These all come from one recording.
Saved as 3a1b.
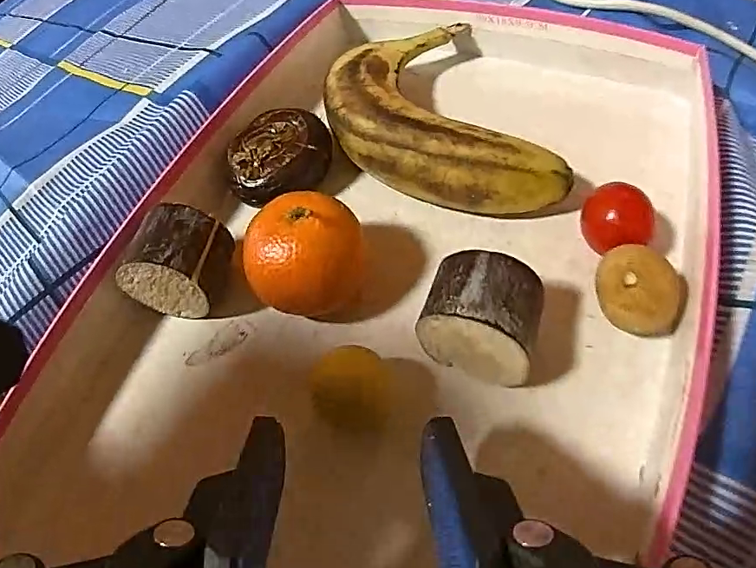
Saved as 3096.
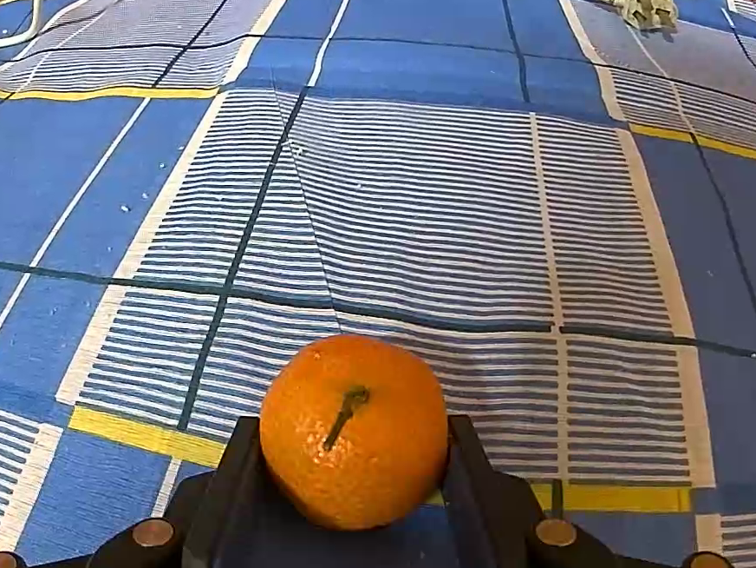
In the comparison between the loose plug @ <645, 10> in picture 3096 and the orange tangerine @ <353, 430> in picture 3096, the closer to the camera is the orange tangerine.
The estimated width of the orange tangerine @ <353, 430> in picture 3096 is 0.04 m.
